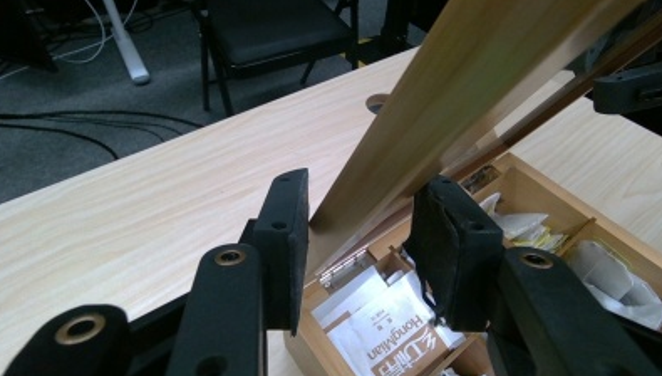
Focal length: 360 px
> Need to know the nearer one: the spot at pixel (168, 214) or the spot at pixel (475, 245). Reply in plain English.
In this photo, of the spot at pixel (168, 214) and the spot at pixel (475, 245), the one closer to the camera is the spot at pixel (475, 245).
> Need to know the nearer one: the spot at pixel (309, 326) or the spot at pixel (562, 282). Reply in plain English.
In this photo, of the spot at pixel (309, 326) and the spot at pixel (562, 282), the one closer to the camera is the spot at pixel (562, 282).
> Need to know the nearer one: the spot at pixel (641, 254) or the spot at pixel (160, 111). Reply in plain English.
In this photo, of the spot at pixel (641, 254) and the spot at pixel (160, 111), the one closer to the camera is the spot at pixel (641, 254).
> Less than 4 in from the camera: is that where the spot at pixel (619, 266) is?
No.
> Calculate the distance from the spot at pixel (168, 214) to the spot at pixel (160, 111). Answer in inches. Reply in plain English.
The real-world distance between the spot at pixel (168, 214) and the spot at pixel (160, 111) is approximately 49.0 in.
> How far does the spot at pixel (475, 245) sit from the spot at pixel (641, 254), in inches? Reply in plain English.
In the real scene, the spot at pixel (641, 254) and the spot at pixel (475, 245) are separated by 9.9 in, point to point.
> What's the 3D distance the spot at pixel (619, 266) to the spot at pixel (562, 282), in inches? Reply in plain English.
As the crow flies, the spot at pixel (619, 266) to the spot at pixel (562, 282) is 9.2 in.
